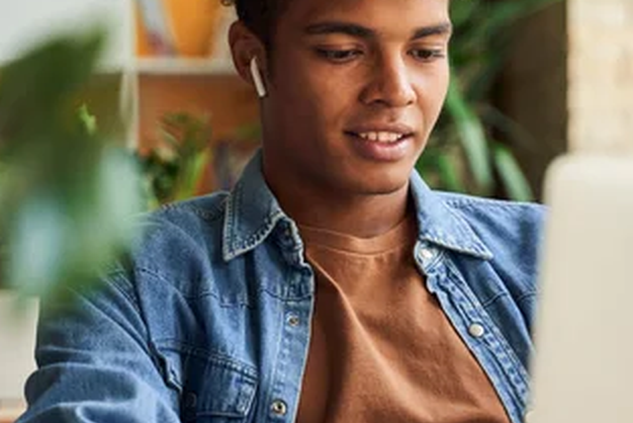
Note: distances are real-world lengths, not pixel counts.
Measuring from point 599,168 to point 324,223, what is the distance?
3.18ft

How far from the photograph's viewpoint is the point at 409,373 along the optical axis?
63.1 inches

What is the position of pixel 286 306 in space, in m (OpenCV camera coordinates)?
(-0.03, 0.10, 1.61)

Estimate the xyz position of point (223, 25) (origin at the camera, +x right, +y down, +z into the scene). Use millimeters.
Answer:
(-252, -505, 4369)

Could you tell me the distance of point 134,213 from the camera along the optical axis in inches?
20.0

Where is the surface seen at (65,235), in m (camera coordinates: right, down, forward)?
(-0.08, 0.01, 0.50)

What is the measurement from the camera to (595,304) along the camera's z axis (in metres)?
0.76

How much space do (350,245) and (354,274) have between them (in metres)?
0.04

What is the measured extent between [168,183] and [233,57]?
5.39 ft

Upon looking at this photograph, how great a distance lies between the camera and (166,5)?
451 cm

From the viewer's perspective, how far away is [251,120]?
4472mm

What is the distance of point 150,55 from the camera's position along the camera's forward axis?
4.36 m

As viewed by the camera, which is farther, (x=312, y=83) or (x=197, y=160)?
(x=197, y=160)

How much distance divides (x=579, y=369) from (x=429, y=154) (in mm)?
3150

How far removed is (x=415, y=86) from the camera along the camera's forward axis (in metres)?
1.67

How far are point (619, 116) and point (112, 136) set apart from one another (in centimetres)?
346

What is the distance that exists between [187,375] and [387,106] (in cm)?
34

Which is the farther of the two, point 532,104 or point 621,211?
point 532,104

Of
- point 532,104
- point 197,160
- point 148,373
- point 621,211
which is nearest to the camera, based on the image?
point 621,211

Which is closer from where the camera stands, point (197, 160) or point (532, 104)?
point (197, 160)

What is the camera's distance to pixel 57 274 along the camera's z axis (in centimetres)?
50

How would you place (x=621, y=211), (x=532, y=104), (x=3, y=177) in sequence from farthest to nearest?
(x=532, y=104)
(x=621, y=211)
(x=3, y=177)

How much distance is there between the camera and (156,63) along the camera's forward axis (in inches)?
167
